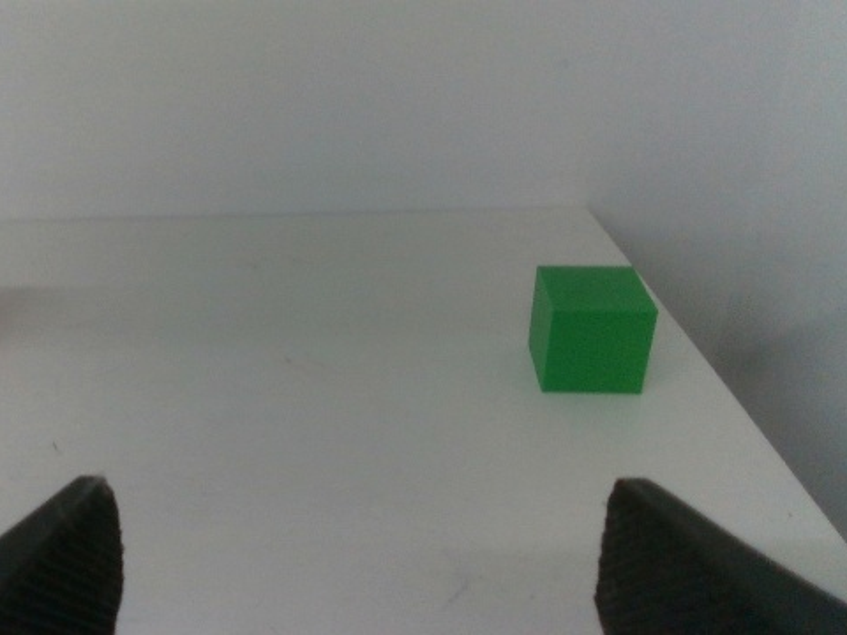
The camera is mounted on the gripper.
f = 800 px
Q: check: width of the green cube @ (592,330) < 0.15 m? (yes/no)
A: yes
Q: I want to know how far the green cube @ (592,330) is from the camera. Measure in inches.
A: 15.7 in
